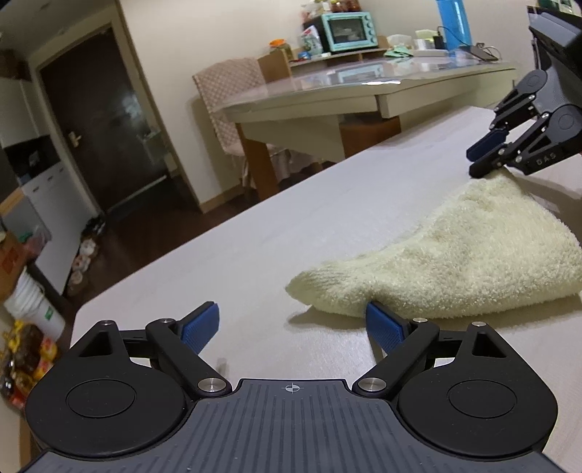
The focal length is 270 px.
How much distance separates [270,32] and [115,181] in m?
2.296

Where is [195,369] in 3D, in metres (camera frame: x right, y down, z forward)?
(-0.027, 0.036, 0.067)

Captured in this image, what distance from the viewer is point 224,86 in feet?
4.669

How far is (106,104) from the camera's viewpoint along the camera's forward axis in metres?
2.156

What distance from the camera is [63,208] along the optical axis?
5.997 feet

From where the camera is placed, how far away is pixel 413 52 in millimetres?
904

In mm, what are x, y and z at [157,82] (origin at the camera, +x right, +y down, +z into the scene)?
(-833, -980, 1327)

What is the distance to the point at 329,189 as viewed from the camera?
307mm

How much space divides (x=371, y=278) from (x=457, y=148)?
0.914 feet

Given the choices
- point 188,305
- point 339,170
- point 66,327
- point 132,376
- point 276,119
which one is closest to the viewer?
point 132,376

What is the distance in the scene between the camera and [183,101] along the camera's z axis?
146.4 centimetres

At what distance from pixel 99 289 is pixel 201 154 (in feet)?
3.737

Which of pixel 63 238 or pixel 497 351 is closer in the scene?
pixel 497 351

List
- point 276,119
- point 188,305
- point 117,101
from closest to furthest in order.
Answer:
1. point 188,305
2. point 276,119
3. point 117,101

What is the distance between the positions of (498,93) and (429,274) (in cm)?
91.2

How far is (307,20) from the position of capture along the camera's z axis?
147.5 centimetres

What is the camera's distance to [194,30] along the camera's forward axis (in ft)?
4.115

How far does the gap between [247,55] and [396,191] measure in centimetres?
173.9

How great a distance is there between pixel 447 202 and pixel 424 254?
8.0cm

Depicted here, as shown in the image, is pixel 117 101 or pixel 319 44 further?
pixel 117 101

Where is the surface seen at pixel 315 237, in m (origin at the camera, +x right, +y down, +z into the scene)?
(0.020, -0.004, 0.243)

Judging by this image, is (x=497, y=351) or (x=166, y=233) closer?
(x=497, y=351)

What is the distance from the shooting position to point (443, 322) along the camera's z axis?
138 millimetres
